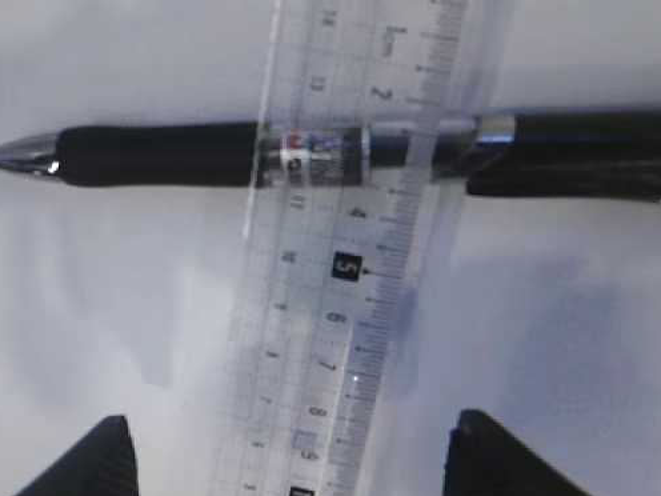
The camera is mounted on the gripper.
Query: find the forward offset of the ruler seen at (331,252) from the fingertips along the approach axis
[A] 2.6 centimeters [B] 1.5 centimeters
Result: [B]
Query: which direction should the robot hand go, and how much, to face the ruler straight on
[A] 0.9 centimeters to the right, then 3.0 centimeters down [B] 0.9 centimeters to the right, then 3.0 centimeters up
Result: [B]
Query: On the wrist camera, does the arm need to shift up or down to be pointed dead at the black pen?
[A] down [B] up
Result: [B]
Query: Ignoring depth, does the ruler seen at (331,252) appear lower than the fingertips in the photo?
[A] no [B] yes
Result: [A]
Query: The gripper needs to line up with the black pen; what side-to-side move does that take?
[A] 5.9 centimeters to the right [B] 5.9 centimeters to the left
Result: [A]
